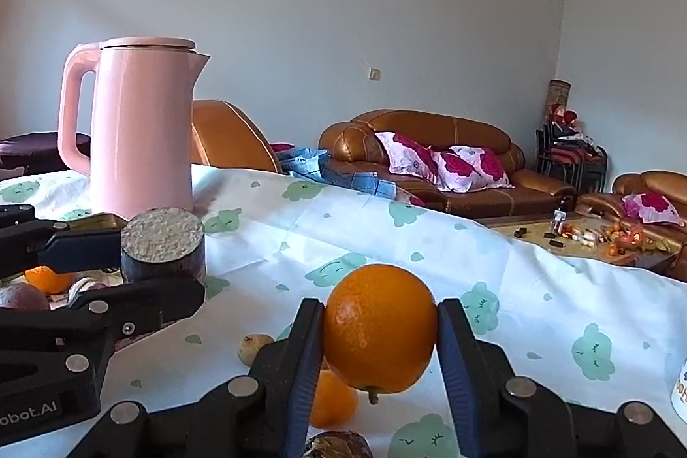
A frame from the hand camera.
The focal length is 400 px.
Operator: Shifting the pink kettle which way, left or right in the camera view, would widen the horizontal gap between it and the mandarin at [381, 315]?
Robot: Left.
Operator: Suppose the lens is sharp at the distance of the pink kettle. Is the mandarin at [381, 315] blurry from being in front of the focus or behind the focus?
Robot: In front of the focus.
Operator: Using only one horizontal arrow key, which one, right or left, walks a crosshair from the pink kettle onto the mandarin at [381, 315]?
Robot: Right.
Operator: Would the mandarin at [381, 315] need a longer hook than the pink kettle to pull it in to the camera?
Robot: No.
